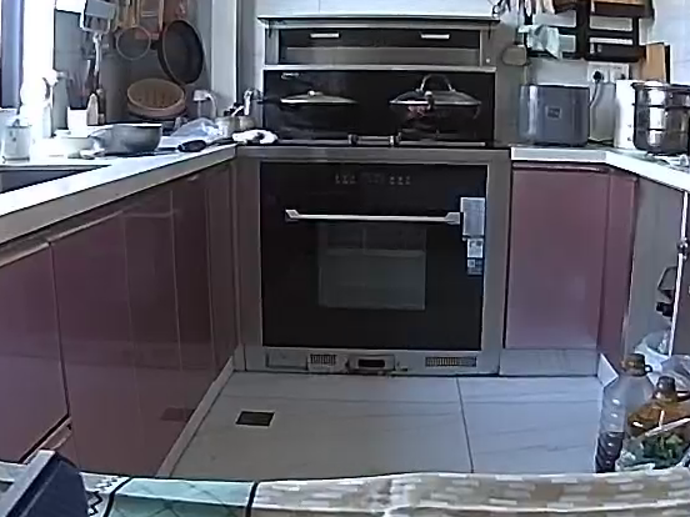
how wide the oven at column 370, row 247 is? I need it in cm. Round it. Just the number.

87

